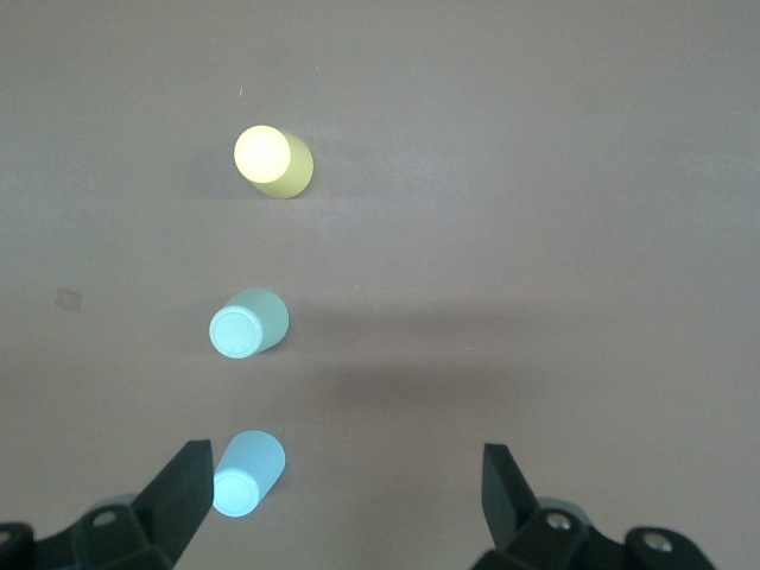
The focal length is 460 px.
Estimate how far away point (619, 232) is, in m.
0.538
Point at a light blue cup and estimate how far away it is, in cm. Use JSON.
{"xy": [246, 473], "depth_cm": 49.4}
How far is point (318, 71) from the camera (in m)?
0.524
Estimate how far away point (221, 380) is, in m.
0.567
